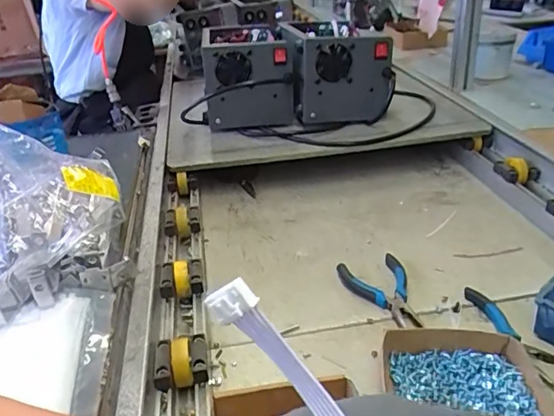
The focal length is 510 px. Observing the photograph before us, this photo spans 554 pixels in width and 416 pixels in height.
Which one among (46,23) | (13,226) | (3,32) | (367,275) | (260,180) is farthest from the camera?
(3,32)

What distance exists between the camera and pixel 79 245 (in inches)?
22.47

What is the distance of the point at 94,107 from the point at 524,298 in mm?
1094

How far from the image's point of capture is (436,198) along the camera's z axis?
0.874m

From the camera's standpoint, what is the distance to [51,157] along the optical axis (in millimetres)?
664

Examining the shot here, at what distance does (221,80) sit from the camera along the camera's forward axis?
911mm

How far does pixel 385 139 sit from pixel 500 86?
0.488m

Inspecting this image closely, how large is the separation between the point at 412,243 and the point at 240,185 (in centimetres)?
33.1

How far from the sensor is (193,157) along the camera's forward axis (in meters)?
0.904

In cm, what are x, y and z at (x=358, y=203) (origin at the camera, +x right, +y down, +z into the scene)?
(14.4, -0.8, 89.4)

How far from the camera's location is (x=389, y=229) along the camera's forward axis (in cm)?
82.0

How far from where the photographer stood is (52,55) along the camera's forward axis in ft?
4.285

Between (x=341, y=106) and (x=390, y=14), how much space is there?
29.99 inches

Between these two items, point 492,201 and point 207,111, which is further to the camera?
point 207,111

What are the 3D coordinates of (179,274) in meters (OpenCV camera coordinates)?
(-0.120, 0.082, 0.624)

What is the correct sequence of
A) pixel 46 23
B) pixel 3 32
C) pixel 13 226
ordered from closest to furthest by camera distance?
pixel 13 226 < pixel 46 23 < pixel 3 32

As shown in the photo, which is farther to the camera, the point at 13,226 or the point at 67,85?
the point at 67,85

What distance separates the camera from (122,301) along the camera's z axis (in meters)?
0.560

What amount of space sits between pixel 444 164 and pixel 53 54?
39.60 inches

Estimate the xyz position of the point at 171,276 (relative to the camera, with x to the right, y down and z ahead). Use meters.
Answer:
(-0.133, 0.087, 0.642)

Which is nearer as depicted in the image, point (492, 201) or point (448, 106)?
point (492, 201)

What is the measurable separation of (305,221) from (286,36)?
15.30 inches

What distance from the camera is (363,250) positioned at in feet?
2.446
